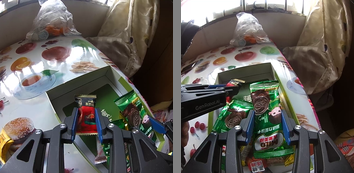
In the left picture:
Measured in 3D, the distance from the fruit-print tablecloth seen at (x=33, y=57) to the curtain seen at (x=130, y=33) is 19 in.
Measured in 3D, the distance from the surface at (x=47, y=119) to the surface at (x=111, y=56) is 19 in.
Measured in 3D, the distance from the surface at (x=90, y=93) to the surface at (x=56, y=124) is 4 in.
